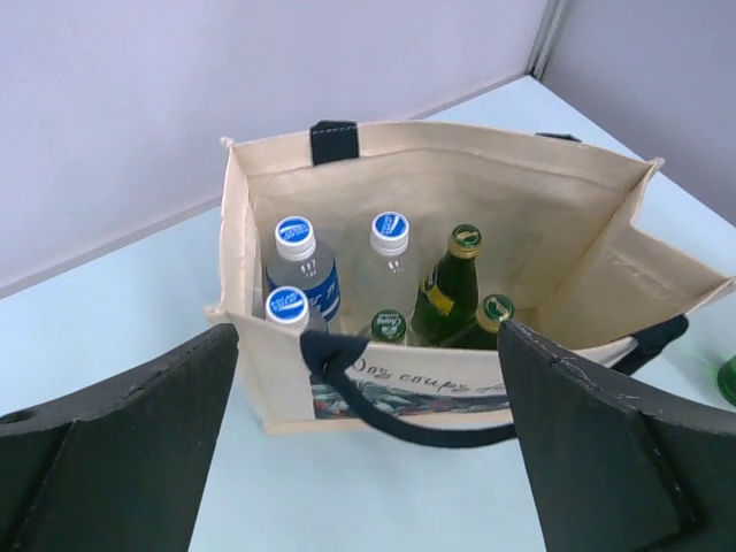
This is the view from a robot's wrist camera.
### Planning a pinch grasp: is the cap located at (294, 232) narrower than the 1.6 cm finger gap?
No

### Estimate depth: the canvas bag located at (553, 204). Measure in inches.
15.0 in

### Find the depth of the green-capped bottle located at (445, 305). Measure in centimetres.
42.6 cm

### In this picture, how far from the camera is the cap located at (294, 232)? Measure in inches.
13.9 in

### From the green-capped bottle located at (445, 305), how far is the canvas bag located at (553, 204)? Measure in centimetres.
13.1 cm

